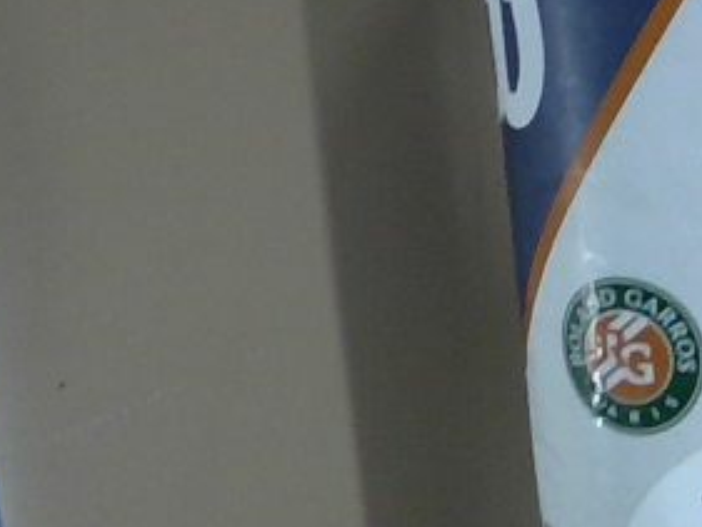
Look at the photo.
The point at (23, 488) appears at a camera distance of 28.1 cm.
The segment joining the point at (148, 71) and the point at (23, 488) has a length of 10.4 cm.
Relative to the camera, the point at (518, 188) sits at a depth of 23.1 cm.
From the viewpoint of this photo, the point at (498, 258) is 27.9 cm away.
